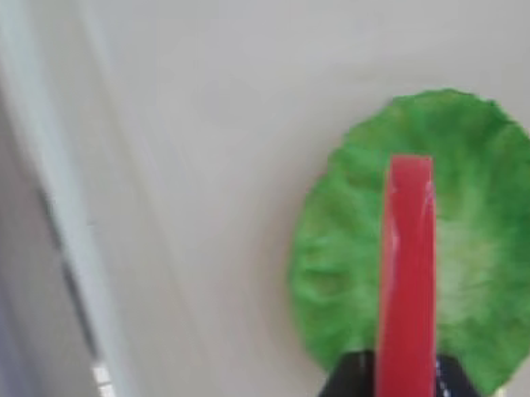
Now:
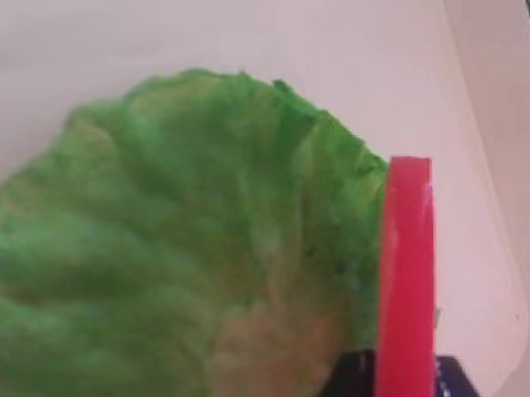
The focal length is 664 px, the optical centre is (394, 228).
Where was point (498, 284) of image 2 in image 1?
out of view
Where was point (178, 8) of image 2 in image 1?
[446, 59]
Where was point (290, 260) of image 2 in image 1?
[478, 203]
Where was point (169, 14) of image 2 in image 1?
[440, 61]
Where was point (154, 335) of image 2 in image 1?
hidden
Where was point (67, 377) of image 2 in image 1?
[360, 225]
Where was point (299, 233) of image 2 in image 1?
[487, 188]
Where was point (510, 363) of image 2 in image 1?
out of view
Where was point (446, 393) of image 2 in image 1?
on the gripper
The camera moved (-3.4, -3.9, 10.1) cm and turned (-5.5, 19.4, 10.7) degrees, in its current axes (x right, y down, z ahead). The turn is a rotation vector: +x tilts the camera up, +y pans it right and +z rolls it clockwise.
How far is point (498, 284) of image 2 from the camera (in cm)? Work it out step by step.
Match in image 1: out of view, so can't triangulate
Depth by eye ≈ 23.8 cm
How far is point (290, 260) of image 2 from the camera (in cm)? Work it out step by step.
Match in image 1: (478, 203)
Lens distortion: small
With the camera's turn undone = (478, 203) rotated by (5.5, -19.4, -10.7) degrees = (239, 143)
Disparity in y = 143 - 260 = -117 px
Pixels from centre = 143 - 228 = -85 px
Depth = (focal length * move down - pixels from centre * move ahead) / disparity = (664 * (-3.9) - (-85) * 10.1) / (-117) = (-2589.6 - (-858.5)) / (-117) = -1731.1 / (-117) = 14.8 cm
